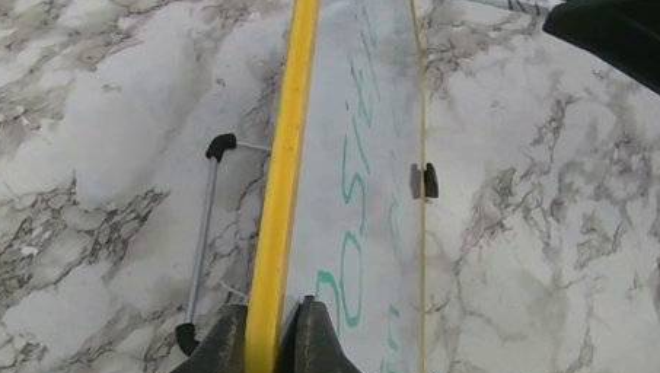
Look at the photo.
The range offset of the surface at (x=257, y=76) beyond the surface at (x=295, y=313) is fourteen inches.
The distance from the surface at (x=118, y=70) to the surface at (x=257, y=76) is four inches.
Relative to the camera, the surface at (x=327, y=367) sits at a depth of four inches.
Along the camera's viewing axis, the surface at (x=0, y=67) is fifteen inches out.
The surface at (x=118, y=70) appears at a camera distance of seventeen inches.
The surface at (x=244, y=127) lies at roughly eighteen inches from the camera.
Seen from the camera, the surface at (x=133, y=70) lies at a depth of seventeen inches.
